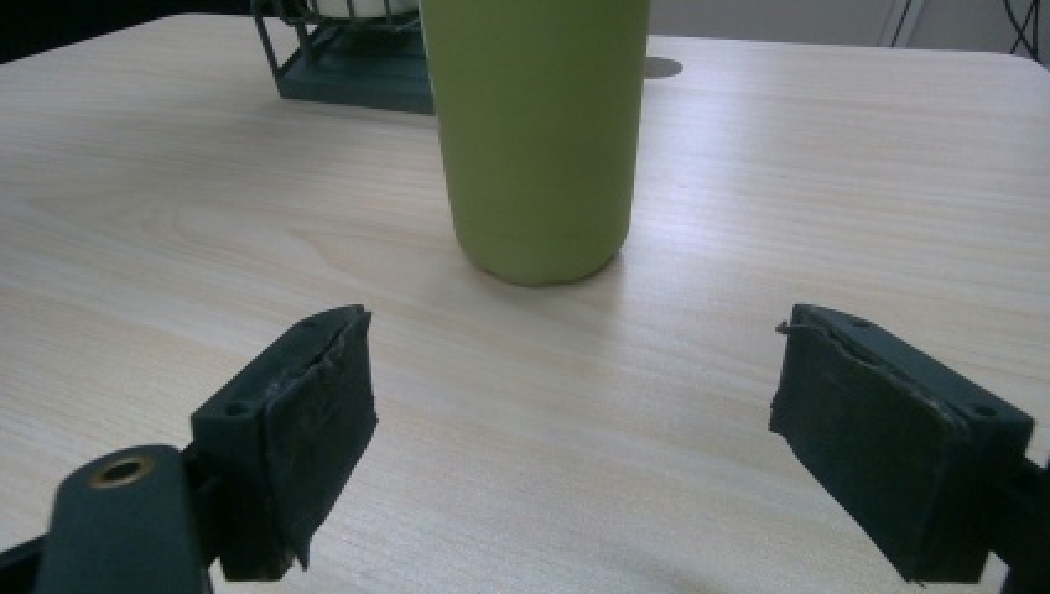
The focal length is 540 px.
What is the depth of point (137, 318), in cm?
19.9
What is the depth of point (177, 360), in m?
0.182
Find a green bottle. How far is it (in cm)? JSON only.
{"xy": [538, 60], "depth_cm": 14.7}
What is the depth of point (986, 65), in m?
0.366
